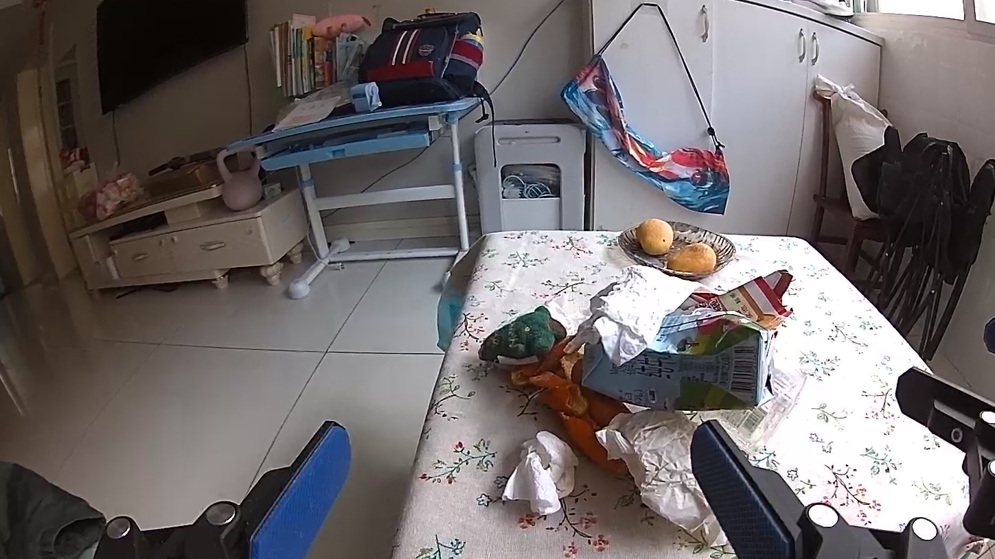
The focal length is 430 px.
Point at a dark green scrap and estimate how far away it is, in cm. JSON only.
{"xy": [525, 335], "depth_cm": 32.5}
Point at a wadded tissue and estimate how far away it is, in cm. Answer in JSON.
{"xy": [542, 472], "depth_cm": 23.9}
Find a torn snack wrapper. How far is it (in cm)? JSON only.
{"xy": [755, 300], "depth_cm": 28.0}
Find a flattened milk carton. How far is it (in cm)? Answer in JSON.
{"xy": [680, 369], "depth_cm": 23.6}
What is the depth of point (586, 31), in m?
1.163
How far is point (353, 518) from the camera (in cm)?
66.6
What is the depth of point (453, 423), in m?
0.298
